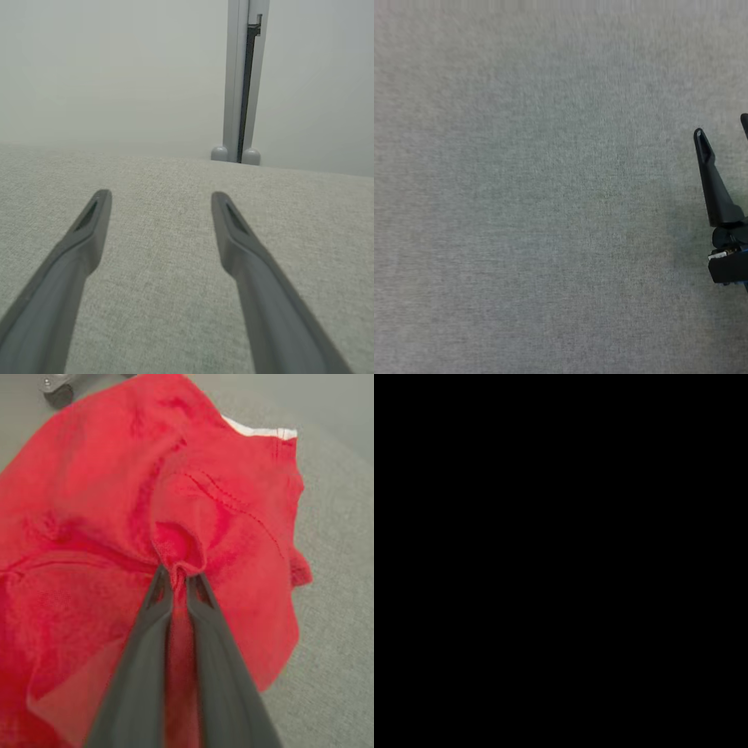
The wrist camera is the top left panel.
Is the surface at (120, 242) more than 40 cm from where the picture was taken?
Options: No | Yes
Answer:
No
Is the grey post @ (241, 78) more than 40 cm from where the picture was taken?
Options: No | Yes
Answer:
Yes
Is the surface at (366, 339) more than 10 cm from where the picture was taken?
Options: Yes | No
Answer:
Yes
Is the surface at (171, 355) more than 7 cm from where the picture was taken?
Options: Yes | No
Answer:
Yes
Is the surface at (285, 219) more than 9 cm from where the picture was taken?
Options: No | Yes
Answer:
Yes
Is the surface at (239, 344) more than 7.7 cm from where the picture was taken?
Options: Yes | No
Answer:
Yes
